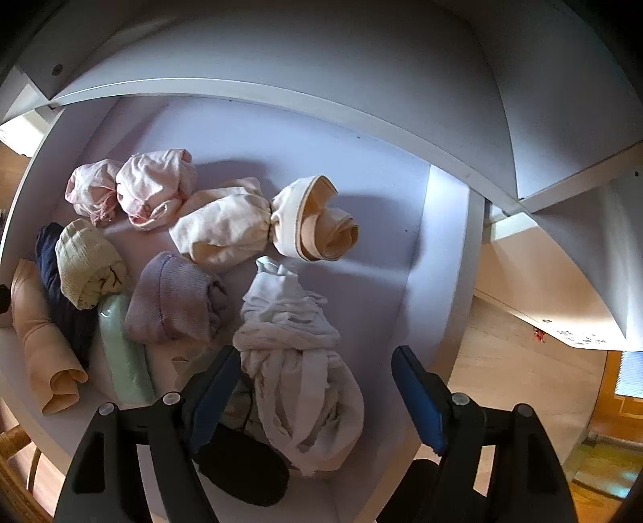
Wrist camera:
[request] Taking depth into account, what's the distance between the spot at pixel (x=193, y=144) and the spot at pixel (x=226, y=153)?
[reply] 5.5 cm.
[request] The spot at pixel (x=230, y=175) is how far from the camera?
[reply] 25.9 cm.
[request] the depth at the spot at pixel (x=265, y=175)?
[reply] 26.6 cm.
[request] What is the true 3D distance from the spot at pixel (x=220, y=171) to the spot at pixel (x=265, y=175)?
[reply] 5.5 cm.
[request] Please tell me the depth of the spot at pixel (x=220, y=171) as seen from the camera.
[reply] 25.8 cm.
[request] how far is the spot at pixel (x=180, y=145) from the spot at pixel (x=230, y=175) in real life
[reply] 9.8 cm.
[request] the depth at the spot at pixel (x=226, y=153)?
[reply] 26.3 cm.
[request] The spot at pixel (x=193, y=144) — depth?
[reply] 25.8 cm.
